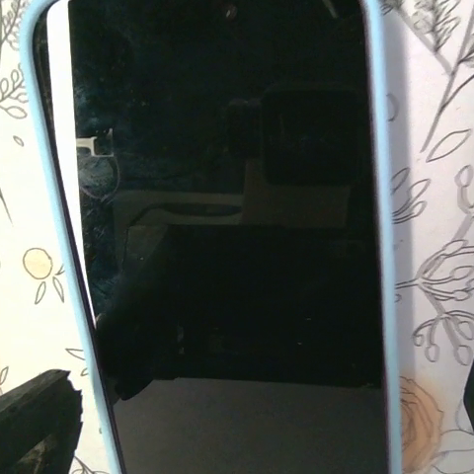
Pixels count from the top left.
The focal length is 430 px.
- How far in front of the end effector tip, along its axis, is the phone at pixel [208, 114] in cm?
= 2.7
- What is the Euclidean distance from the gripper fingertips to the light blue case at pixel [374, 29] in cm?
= 8.2
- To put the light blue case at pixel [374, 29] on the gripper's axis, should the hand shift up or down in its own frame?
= up
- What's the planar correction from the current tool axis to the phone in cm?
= 1.7 left, 5.6 up
